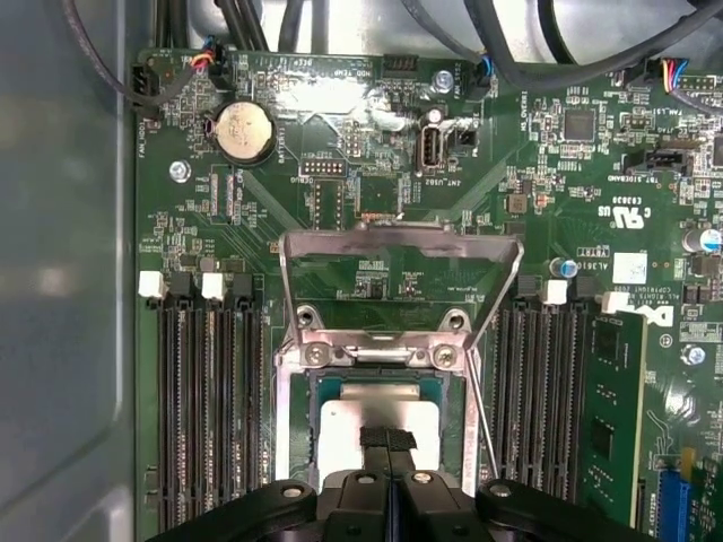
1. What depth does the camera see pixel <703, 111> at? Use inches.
About 6.1 in.
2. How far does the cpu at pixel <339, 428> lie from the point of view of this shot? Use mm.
About 161 mm.
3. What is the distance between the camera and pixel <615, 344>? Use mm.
About 149 mm.
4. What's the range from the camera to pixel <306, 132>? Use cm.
About 16.4 cm.
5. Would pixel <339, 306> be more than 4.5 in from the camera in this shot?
Yes.
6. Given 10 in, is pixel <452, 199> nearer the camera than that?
Yes.
